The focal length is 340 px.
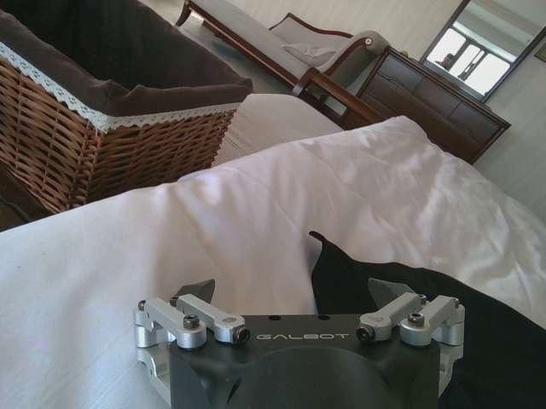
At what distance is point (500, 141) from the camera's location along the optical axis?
9.609 ft

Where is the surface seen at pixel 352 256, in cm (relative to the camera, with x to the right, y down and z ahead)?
(9.0, 5.5, 38.7)

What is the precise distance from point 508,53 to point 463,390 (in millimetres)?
3303

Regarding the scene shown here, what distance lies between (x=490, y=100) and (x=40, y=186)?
340.2 cm

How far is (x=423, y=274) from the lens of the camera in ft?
1.40

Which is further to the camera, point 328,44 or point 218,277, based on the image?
point 328,44

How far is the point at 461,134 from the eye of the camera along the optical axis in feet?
8.71

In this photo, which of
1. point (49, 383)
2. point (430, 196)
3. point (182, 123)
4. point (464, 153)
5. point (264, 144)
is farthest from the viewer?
point (464, 153)

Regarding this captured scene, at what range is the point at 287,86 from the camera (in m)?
3.14

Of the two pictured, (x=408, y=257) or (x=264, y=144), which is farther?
(x=264, y=144)

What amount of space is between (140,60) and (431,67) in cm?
304.8

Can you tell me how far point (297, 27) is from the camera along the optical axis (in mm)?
3314

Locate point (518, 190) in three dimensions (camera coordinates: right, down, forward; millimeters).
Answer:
(2168, -162, 2966)

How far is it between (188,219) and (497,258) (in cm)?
62.9

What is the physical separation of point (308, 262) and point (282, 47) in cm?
294.9

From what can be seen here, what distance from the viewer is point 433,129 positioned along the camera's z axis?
2.73 meters

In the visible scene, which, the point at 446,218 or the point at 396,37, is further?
the point at 396,37

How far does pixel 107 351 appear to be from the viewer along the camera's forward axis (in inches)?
6.03

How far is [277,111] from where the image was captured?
4.116ft

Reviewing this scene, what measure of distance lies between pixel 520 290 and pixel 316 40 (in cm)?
322.1

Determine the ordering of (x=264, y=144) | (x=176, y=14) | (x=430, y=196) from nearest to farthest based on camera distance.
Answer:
(x=430, y=196)
(x=264, y=144)
(x=176, y=14)

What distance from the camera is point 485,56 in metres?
2.79

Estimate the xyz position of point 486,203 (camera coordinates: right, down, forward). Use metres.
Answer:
(0.622, -0.016, 0.979)
